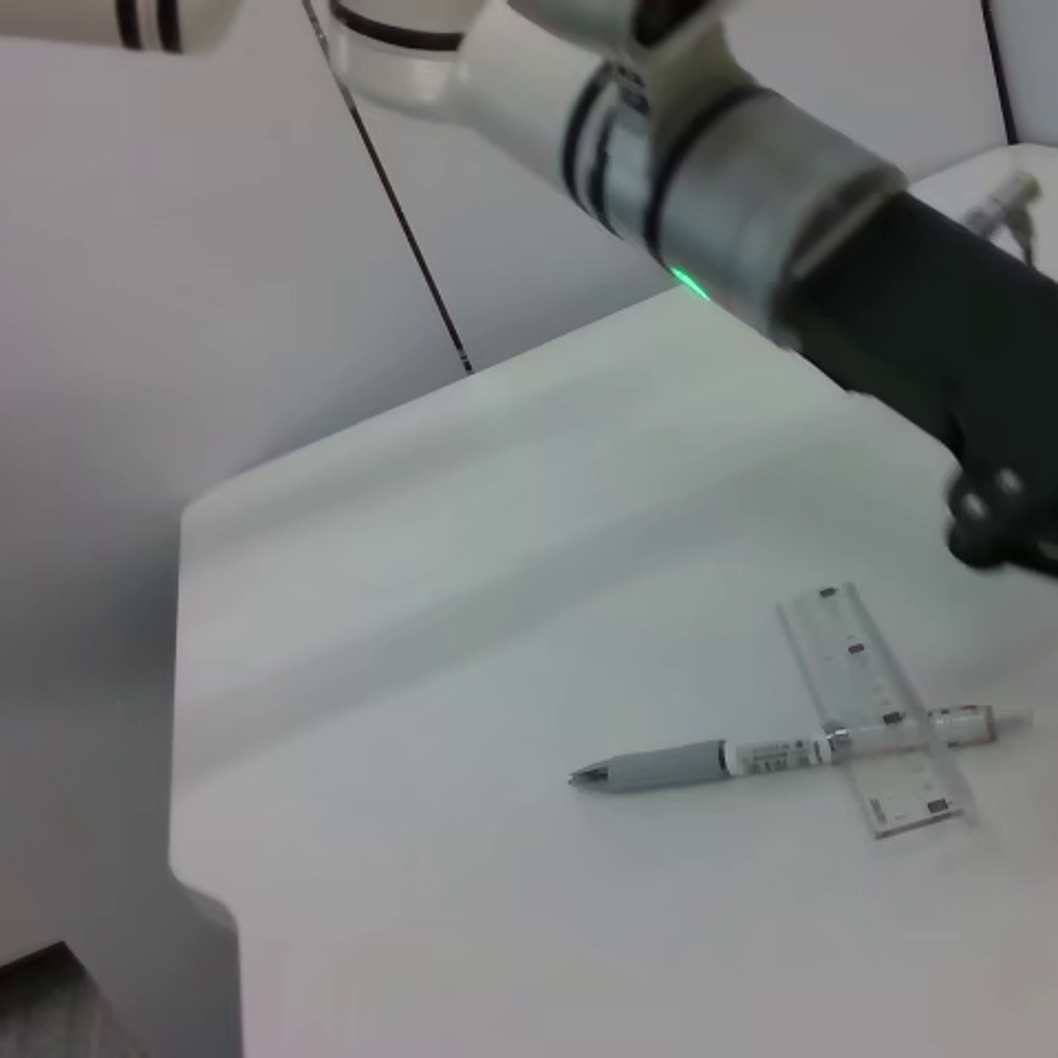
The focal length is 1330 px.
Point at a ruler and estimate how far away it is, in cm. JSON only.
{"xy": [911, 787], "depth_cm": 39.1}
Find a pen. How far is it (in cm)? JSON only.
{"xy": [706, 761], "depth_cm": 42.0}
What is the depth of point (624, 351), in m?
0.798
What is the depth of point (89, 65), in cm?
71.9
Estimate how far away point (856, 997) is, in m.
0.333
